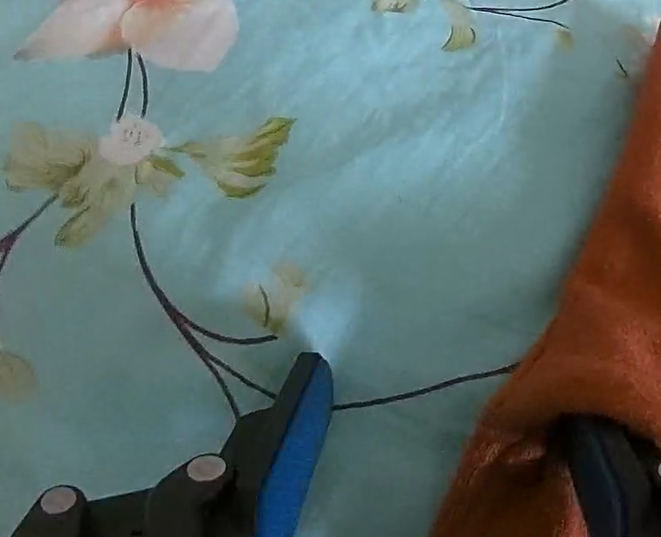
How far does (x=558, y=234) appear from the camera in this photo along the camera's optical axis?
5.58 inches

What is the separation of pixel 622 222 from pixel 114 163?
0.144 m

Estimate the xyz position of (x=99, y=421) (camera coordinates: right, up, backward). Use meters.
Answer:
(-0.051, -0.033, -0.104)

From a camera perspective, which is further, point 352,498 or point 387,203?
point 387,203

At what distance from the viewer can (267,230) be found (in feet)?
0.438

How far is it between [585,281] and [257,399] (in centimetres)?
8.7

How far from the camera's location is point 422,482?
0.106m

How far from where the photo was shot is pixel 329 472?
0.105 metres

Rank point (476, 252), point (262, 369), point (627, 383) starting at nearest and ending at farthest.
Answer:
point (627, 383)
point (262, 369)
point (476, 252)

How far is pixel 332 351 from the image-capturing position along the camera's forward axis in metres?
0.119

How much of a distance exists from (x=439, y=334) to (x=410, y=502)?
0.133 feet

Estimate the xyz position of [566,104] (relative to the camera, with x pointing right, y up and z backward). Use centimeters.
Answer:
(8.2, 5.9, -16.9)

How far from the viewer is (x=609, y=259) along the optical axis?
0.129 m

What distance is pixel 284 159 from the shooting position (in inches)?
5.73

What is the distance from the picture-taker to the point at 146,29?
168mm

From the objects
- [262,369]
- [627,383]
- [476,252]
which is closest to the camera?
[627,383]

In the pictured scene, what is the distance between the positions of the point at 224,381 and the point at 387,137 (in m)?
0.084

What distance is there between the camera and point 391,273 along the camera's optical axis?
0.429 ft

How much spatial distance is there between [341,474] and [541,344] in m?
0.055

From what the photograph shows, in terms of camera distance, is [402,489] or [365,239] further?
[365,239]

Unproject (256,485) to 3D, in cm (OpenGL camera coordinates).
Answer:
(-1.3, -3.4, -7.9)

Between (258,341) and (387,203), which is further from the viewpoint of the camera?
(387,203)

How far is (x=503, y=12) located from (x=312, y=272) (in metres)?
0.143
